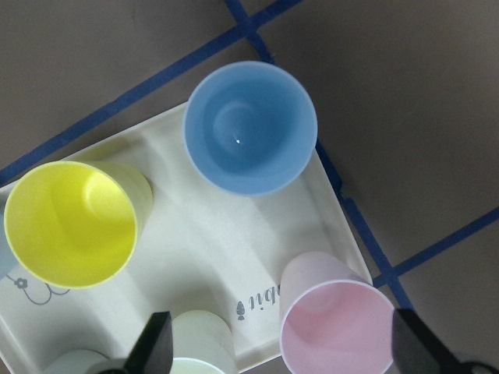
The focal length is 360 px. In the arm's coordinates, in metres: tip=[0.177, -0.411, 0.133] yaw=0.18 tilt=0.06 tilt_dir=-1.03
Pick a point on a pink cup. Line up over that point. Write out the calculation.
Pink cup: pixel (335, 315)
Going straight down, the gripper lands at: (263, 233)
Error right in the image ≈ 0.056 m
Error up in the image ≈ -0.064 m
Image right, in the arm's axes = (cos(yaw), sin(yaw)) = (cos(0.18), sin(0.18)) = (0.984, 0.179)
Image up, in the arm's axes = (-sin(yaw), cos(yaw)) = (-0.179, 0.984)
Move = error right * image right + error up * image up = 0.056 * (0.984, 0.179) + (-0.064) * (-0.179, 0.984) = (0.067, -0.053) m
Target = tip + move = (0.177, -0.411) + (0.067, -0.053) = (0.244, -0.464) m
Distance to move = sqrt(0.067^2 + (-0.053)^2) = 0.085 m
Lined up before moving (within 0.02 m)? 0.085 >= 0.02, so no
